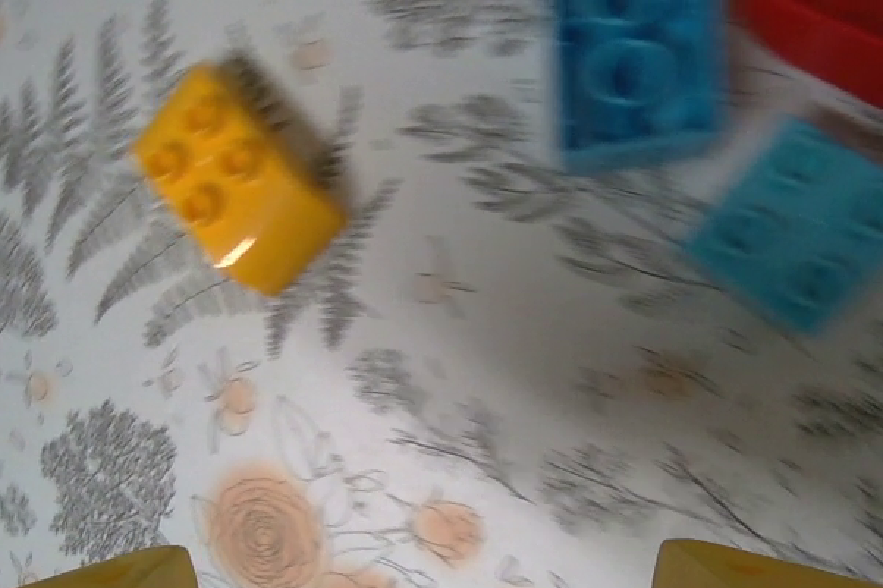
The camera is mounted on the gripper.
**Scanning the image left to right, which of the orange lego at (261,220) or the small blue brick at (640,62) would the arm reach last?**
the small blue brick

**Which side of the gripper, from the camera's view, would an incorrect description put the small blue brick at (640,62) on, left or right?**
left

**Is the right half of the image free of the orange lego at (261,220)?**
yes

